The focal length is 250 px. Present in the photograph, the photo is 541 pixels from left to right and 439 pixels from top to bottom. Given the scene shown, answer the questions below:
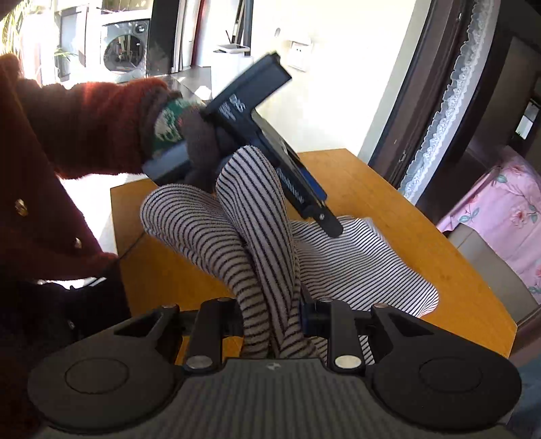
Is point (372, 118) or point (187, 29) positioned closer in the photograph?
point (372, 118)

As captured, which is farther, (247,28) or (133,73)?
(133,73)

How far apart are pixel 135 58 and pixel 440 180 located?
3708mm

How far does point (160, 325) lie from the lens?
2.82 inches

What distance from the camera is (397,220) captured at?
0.44 m

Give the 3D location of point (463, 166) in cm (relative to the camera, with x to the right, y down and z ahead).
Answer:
(226.4, -73.4, 232.0)

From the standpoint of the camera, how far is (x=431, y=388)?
1.58 inches

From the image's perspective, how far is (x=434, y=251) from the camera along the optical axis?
0.40 m

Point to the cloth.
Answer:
[358,263]

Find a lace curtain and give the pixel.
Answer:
(446, 101)

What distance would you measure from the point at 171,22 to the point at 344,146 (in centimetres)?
307.4

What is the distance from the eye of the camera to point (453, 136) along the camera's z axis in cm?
72.1

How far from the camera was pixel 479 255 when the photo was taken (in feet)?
3.21

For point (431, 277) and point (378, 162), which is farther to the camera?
point (378, 162)

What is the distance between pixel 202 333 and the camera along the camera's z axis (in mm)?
70

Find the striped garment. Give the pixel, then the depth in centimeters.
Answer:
[256,243], 11.6 centimeters

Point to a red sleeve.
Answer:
(84, 128)

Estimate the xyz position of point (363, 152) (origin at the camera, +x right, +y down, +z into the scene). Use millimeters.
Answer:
(266, -226, 691)

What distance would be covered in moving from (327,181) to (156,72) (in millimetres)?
3164

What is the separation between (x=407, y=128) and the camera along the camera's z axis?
0.62 m

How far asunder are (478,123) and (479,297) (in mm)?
3392
